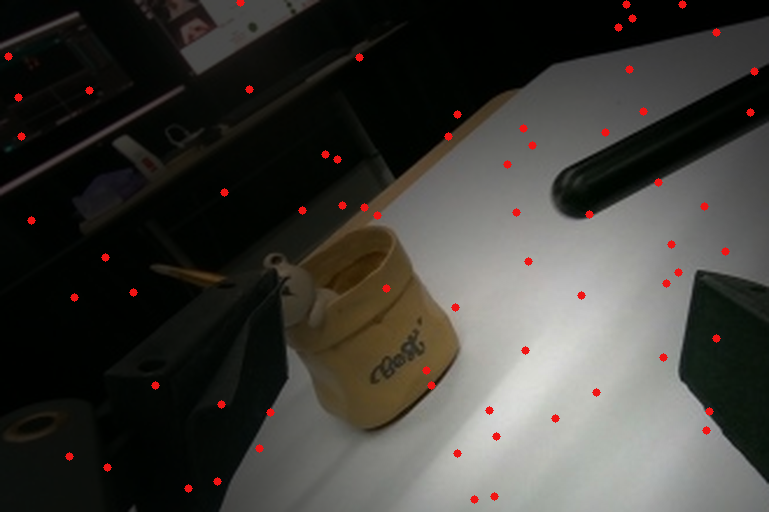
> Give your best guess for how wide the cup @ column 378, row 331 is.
71 millimeters
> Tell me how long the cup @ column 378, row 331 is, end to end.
103 millimeters
